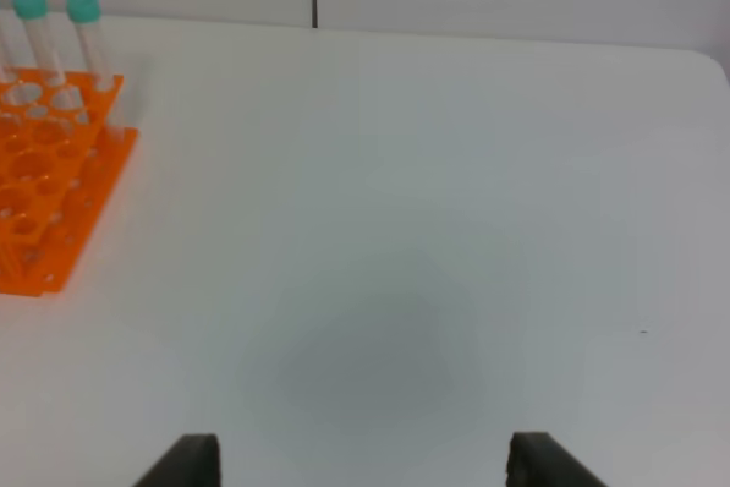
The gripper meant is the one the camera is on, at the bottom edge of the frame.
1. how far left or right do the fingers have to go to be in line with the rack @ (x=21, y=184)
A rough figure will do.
Should be 18 cm to the left.
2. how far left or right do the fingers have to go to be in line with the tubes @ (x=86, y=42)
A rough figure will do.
Should be 15 cm to the left.
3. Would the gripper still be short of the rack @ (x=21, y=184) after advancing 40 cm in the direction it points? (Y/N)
N
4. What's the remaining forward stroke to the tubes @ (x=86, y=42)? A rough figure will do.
Close to 41 cm.
